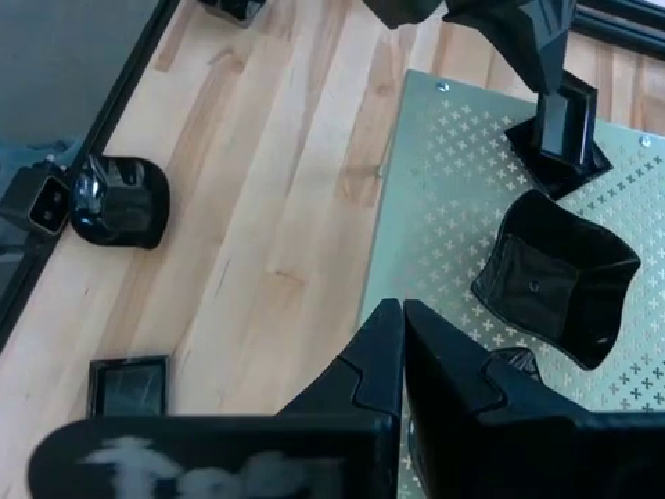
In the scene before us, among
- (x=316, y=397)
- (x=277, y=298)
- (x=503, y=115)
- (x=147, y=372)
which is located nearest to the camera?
(x=316, y=397)

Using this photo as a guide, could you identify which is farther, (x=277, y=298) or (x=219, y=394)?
(x=277, y=298)

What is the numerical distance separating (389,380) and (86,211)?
41.1 cm

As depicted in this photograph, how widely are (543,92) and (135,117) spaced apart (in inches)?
15.36

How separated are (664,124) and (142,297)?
637mm

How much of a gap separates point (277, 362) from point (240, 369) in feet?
0.107

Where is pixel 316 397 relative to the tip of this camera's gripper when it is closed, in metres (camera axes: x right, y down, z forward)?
(-0.022, 0.002, -0.045)

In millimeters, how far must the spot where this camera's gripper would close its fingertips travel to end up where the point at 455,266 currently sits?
196

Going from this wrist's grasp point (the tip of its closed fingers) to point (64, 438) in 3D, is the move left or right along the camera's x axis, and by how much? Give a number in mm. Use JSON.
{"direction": "left", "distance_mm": 40}

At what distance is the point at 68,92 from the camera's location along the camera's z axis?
134.6cm

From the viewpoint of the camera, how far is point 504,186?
1.040 feet

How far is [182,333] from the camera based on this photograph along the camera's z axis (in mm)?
412

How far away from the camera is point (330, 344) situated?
1.374 ft

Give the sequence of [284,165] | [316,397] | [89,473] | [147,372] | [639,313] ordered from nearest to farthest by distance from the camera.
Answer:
[89,473]
[316,397]
[639,313]
[147,372]
[284,165]

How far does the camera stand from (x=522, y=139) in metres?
0.319

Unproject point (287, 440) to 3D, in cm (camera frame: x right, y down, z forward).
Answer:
(-0.3, 1.5, 3.5)

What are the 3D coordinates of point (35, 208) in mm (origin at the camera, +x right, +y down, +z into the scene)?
(-242, -33, 388)

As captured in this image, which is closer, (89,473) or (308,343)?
(89,473)

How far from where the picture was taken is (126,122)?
47.4 centimetres

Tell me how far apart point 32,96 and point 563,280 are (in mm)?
1510

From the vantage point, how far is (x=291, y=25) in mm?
534

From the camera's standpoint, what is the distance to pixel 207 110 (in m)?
0.487

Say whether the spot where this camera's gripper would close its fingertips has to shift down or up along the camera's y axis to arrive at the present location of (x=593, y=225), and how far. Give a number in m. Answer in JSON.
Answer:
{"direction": "up", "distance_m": 0.034}

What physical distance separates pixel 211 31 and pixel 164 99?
103mm

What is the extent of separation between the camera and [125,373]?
0.388 metres

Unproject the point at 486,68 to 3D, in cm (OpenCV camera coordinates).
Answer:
(19.0, -22.2, 54.1)

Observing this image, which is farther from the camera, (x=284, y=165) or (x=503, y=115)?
(x=284, y=165)
